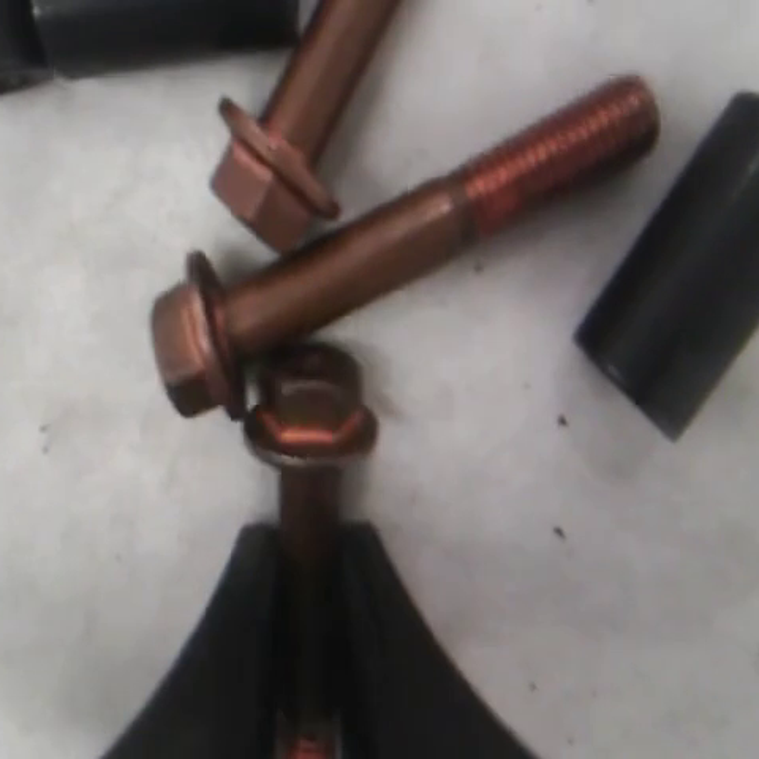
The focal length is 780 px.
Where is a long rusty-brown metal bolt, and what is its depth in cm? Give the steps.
Position in the image: (209, 328)
Edges: (160, 371), (604, 85)
Size in the image = √((604 - 160)² + (371 - 85)²) = 528 px
Real size ≈ 6.4 cm
Depth = focal length · real size / size in the image = 780 · 6.4 / 528 = 9.5 cm
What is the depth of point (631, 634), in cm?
11.5
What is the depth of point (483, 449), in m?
0.111
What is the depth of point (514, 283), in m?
0.106
